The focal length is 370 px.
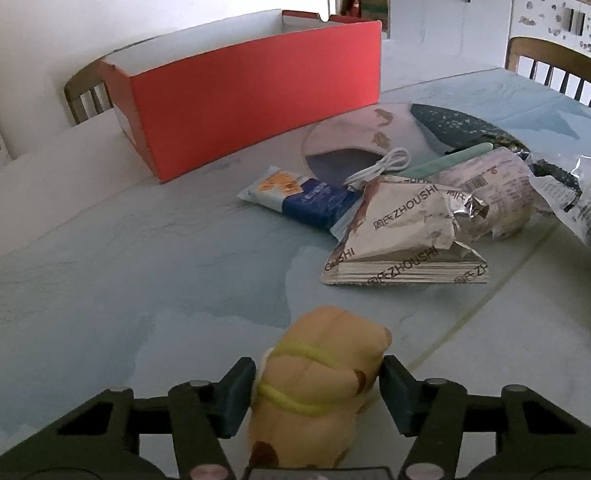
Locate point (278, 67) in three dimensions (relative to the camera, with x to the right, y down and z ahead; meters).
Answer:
(-0.019, -0.166, 0.327)

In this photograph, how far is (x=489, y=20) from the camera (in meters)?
1.760

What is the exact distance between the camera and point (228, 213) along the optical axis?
0.288 meters

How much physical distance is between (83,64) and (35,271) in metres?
1.004

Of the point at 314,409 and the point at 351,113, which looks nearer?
the point at 314,409

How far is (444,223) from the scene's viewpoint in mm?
201

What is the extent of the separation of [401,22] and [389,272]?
9.178ft

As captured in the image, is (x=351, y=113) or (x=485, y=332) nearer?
(x=485, y=332)

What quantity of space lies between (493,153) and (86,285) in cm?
32.5

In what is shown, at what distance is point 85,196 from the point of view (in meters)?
0.342

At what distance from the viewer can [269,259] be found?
245mm

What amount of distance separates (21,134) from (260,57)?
1067 millimetres

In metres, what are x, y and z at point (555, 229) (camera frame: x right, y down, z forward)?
(0.209, -0.014, 0.245)

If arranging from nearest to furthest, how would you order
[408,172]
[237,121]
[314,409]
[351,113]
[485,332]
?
[314,409]
[485,332]
[408,172]
[237,121]
[351,113]

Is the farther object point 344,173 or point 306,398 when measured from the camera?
point 344,173

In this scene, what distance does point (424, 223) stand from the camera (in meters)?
0.207

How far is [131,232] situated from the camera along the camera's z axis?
28.3cm

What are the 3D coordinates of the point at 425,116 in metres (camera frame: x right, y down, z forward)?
(0.152, -0.151, 0.405)

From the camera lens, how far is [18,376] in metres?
0.187

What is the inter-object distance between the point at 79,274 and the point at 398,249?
0.774 ft

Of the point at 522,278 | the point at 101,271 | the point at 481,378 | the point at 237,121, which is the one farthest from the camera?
the point at 237,121

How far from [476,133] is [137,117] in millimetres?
349

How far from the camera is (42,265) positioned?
0.269m
